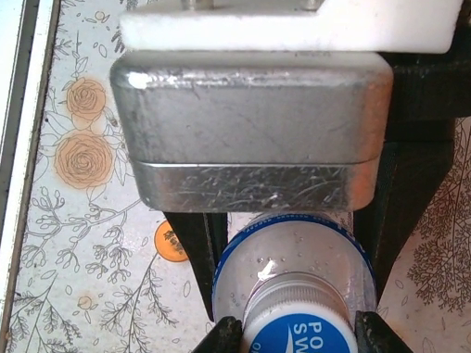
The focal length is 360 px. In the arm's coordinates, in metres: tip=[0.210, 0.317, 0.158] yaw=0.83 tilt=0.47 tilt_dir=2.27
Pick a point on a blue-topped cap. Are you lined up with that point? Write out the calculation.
Blue-topped cap: pixel (299, 341)
Where the gripper would land: (297, 331)
Offset right in the picture ≈ 0.000 m
Offset up in the picture ≈ 0.000 m
Picture right, in the arm's axes = (cos(yaw), sin(yaw)) = (cos(0.83), sin(0.83)) = (0.675, 0.738)
Picture up, in the arm's axes = (-sin(yaw), cos(yaw)) = (-0.738, 0.675)
Move = offset right * picture right + offset up * picture up = 0.000 * (0.675, 0.738) + 0.000 * (-0.738, 0.675) = (0.000, 0.000) m
Goal = tip + move = (0.210, 0.317) + (0.000, 0.000) = (0.210, 0.317) m
Length of the move = sqrt(0.000^2 + 0.000^2) = 0.000 m
Lined up (within 0.02 m)? 0.000 < 0.02, so yes
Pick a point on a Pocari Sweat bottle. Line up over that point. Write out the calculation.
Pocari Sweat bottle: pixel (293, 277)
Where the gripper would land: (297, 331)
Offset right in the picture ≈ -0.001 m
Offset up in the picture ≈ 0.014 m
Picture right, in the arm's axes = (cos(yaw), sin(yaw)) = (cos(0.83), sin(0.83)) = (0.675, 0.738)
Picture up, in the arm's axes = (-sin(yaw), cos(yaw)) = (-0.738, 0.675)
Move = offset right * picture right + offset up * picture up = -0.001 * (0.675, 0.738) + 0.014 * (-0.738, 0.675) = (-0.011, 0.009) m
Goal = tip + move = (0.210, 0.317) + (-0.011, 0.009) = (0.199, 0.326) m
Length of the move = sqrt((-0.011)^2 + 0.009^2) = 0.014 m
Already lined up (within 0.02 m)? 0.014 < 0.02, so yes
